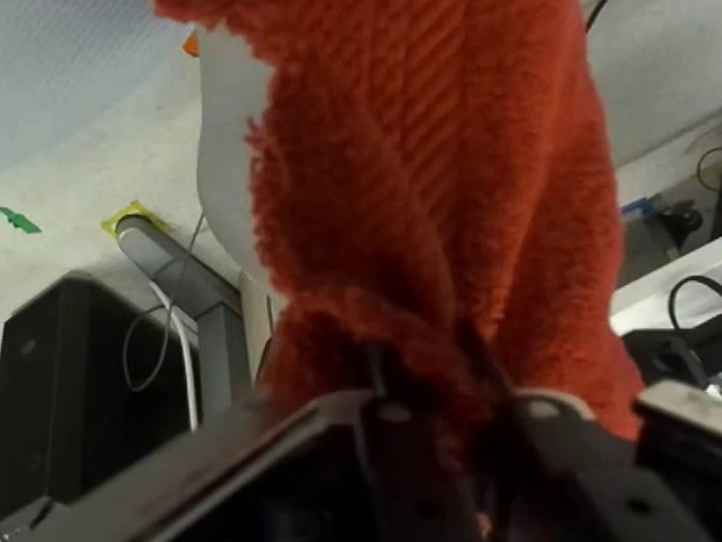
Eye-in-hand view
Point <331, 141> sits fifteen centimetres from the camera.
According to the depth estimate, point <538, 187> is seventeen centimetres from the camera.
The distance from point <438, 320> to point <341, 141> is four centimetres.
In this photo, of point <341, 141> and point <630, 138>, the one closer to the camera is point <341, 141>.
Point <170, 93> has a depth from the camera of one hundred twenty centimetres.
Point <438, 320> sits fifteen centimetres from the camera.
